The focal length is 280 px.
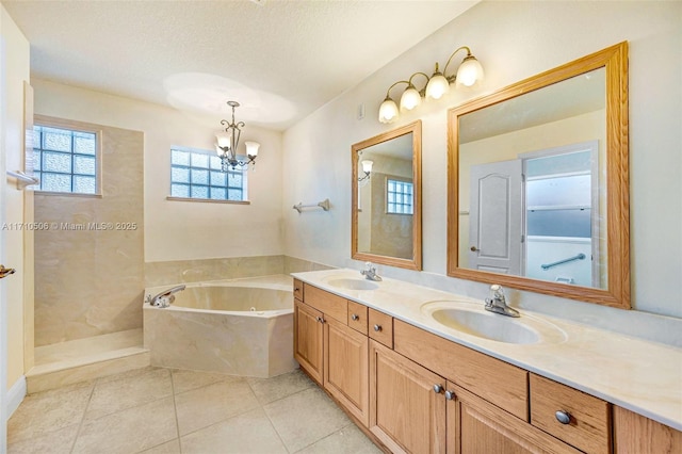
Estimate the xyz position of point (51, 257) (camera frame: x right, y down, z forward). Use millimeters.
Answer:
(-2677, 281, 2568)

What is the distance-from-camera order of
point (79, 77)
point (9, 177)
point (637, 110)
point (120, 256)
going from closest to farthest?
point (637, 110) → point (9, 177) → point (79, 77) → point (120, 256)

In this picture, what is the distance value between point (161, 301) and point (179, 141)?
1747 mm

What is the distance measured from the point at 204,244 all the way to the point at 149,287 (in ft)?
2.25

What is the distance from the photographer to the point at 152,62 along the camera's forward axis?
2.16 metres

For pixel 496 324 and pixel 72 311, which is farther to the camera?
pixel 72 311

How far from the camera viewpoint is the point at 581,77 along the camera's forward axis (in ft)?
3.91

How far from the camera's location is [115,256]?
2838 millimetres

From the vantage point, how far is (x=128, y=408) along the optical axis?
6.10ft

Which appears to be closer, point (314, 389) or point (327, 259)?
point (314, 389)

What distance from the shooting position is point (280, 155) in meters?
3.78

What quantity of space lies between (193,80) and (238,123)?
2.98 feet

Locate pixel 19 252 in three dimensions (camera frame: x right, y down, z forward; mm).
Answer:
(-2220, 173, 1918)

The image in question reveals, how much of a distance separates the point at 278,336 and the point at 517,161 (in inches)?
81.4

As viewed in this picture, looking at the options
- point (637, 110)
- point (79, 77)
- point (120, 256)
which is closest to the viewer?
point (637, 110)

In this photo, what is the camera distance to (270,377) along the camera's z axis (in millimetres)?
2230

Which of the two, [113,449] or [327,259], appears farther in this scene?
[327,259]

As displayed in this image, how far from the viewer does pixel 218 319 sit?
2322 millimetres

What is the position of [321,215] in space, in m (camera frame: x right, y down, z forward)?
(-0.21, -0.12, 3.00)

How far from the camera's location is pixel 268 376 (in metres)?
2.23

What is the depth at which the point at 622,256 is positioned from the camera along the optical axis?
1072 millimetres

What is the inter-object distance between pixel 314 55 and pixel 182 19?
86cm

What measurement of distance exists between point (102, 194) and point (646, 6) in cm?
395
